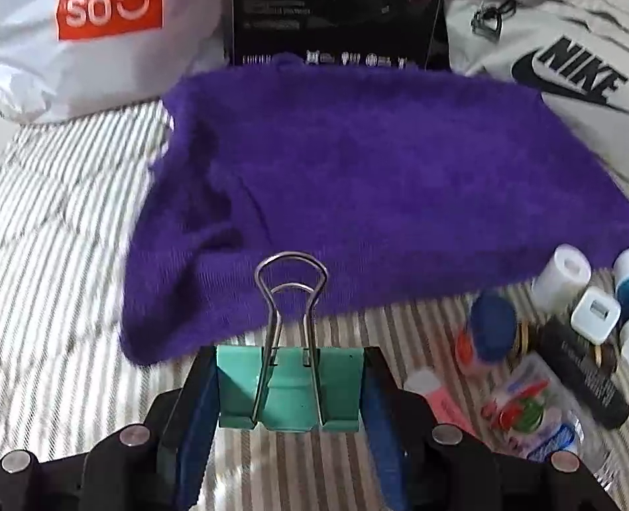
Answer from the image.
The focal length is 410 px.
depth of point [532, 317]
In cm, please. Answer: I'd estimate 22.1 cm.
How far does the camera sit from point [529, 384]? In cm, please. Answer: The depth is 15.9 cm.
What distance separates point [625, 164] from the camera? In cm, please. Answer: The camera is 33.3 cm from point [625, 164].
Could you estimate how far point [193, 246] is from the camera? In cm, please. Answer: Roughly 18.2 cm from the viewpoint.
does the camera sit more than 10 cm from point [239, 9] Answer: yes
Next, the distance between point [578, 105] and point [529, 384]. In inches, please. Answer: Best guess: 12.6 in.
